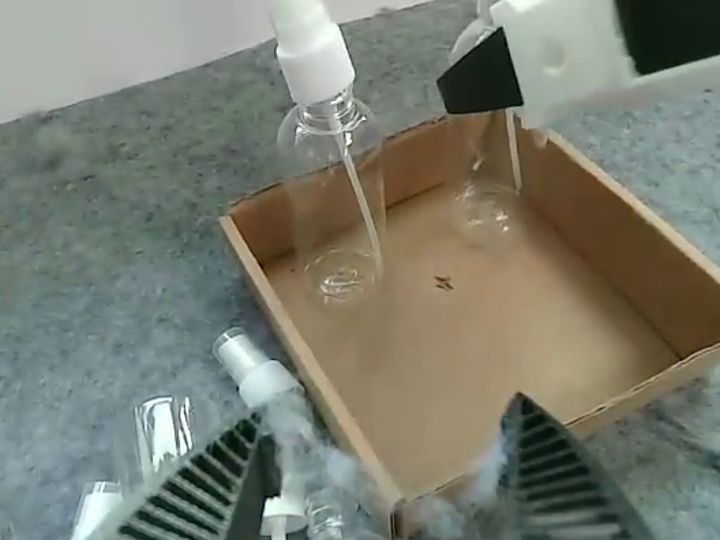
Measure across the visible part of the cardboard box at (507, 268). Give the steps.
Physical size ~ 15.6 cm
Edges: (303, 379), (635, 199)
Size in pixels = sqrt((635 - 303)**2 + (379 - 199)**2) = 378 px
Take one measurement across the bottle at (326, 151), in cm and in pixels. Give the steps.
Physical size ~ 3.9 cm
Edges: (280, 154), (382, 148)
Size in pixels = sqrt((382 - 280)**2 + (154 - 148)**2) = 102 px
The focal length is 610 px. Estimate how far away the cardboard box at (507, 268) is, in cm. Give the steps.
Depth = focal length * physical size / size in pixels = 610 * 15.6 / 378 = 25.2 cm
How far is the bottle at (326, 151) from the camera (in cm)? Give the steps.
Depth = focal length * physical size / size in pixels = 610 * 3.9 / 102 = 23.3 cm
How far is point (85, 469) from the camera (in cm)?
25.6
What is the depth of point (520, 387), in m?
0.256
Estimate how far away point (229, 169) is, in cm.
35.3
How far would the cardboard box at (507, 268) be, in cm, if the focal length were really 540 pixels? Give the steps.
Depth = focal length * physical size / size in pixels = 540 * 15.6 / 378 = 22.3 cm
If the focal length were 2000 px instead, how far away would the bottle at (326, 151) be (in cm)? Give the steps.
Depth = focal length * physical size / size in pixels = 2000 * 3.9 / 102 = 76.5 cm
